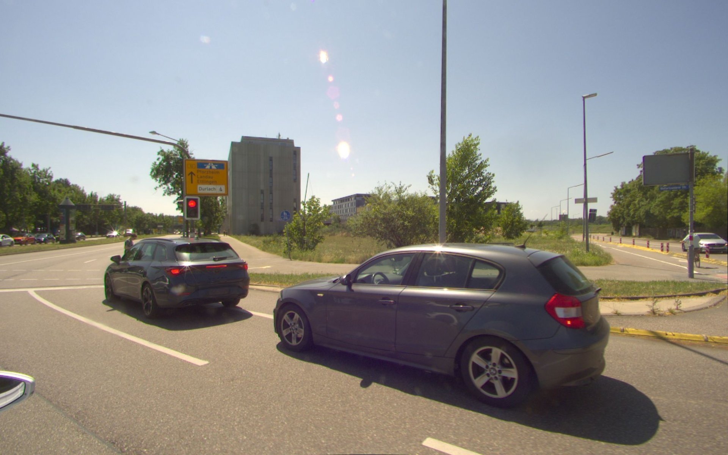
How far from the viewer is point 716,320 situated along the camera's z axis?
6932mm

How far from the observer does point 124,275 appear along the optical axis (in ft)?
26.0

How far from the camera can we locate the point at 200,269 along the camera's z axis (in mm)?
6617

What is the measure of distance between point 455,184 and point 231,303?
1382cm

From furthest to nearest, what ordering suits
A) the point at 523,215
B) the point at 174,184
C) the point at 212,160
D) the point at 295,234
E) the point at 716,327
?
the point at 523,215 → the point at 174,184 → the point at 295,234 → the point at 212,160 → the point at 716,327

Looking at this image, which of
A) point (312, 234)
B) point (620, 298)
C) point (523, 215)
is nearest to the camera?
point (620, 298)

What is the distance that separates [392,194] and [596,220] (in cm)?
2492

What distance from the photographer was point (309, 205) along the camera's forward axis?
23.0 meters

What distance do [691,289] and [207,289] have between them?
11.9m

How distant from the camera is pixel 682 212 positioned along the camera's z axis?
170 ft

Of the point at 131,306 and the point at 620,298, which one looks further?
the point at 620,298

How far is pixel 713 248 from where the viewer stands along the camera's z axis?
26121 millimetres

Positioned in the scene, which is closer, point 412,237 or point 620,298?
point 620,298

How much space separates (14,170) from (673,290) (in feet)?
217

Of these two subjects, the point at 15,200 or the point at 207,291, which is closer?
the point at 207,291

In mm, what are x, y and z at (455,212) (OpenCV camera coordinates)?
(4479, -1058, 18313)

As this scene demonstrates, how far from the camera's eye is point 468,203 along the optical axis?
18.0m

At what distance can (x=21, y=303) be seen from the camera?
846 centimetres

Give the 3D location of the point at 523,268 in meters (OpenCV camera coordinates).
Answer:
(1.45, 0.30, 3.39)

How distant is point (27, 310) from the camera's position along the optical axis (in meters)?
7.53

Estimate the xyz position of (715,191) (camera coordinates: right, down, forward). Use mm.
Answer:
(42065, -4950, 44612)

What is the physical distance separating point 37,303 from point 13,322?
2.29 meters

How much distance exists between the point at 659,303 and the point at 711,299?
3.18m
